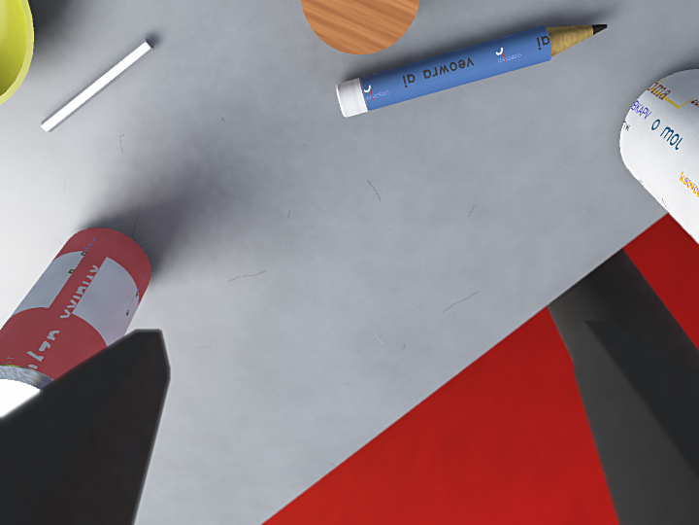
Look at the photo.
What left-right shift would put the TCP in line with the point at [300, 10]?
31 mm left

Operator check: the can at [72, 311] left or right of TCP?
left

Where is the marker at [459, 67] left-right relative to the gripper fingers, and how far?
48 mm right

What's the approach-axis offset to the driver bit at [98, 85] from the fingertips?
254 mm

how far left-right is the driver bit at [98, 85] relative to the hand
136 mm left

